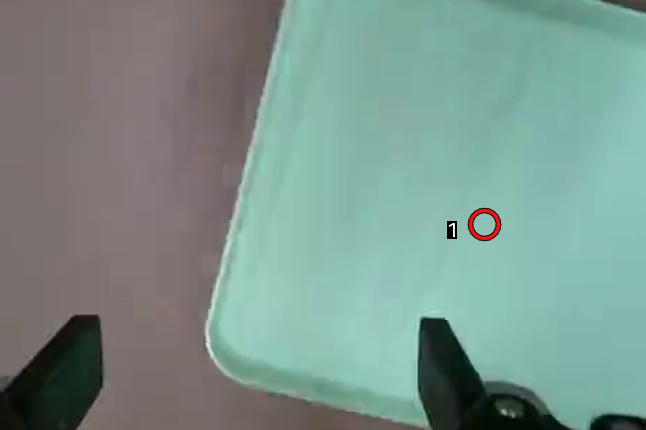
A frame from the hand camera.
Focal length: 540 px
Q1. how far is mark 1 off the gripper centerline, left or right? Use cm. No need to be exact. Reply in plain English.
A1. Compared with the fingertips, mark 1 sits off to the side by 11 cm right.

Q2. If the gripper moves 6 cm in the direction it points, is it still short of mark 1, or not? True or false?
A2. True.

